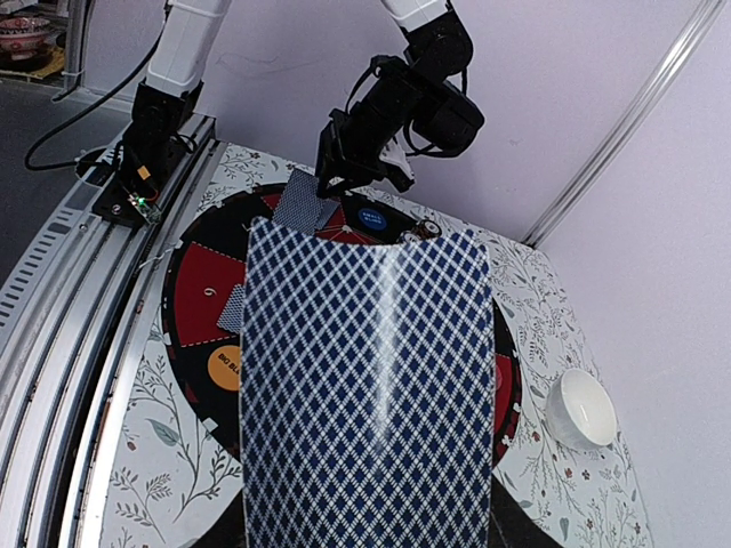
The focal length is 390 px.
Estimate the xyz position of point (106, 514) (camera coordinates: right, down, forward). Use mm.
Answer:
(-201, 187, 212)

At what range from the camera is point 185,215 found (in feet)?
1.497

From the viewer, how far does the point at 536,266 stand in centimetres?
76.1

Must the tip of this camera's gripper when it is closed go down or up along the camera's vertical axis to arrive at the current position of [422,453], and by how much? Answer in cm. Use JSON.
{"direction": "up", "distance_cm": 1.9}

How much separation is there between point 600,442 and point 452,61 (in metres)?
0.492

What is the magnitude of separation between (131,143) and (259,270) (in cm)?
42.9

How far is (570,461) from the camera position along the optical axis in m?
0.441

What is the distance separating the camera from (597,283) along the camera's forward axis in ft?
2.193

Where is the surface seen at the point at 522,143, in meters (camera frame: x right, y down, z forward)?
(0.306, -0.253, 0.697)

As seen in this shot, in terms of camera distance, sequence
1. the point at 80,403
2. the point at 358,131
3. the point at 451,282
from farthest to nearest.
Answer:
1. the point at 358,131
2. the point at 80,403
3. the point at 451,282

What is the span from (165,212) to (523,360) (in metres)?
0.545

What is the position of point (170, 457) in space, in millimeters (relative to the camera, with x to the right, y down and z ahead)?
(-163, 154, 270)

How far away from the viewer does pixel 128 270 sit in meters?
0.368

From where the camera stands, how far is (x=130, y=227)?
0.400m

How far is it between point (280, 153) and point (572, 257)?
629 mm

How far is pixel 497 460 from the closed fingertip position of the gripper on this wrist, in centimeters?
37.9

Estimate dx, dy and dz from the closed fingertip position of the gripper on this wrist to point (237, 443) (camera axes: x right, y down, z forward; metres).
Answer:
(-0.114, 0.097, 0.210)

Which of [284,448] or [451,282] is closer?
[284,448]

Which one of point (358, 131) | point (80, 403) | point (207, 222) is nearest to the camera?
point (80, 403)

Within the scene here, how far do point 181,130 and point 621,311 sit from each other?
2.729ft

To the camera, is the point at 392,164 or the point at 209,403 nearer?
the point at 209,403

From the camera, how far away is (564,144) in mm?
697

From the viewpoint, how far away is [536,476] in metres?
0.405

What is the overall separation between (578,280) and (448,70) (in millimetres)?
555

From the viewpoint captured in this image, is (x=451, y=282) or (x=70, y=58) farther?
(x=70, y=58)

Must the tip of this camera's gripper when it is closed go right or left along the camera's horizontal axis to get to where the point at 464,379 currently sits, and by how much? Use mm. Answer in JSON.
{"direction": "right", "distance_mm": 18}

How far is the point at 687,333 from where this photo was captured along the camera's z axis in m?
0.465
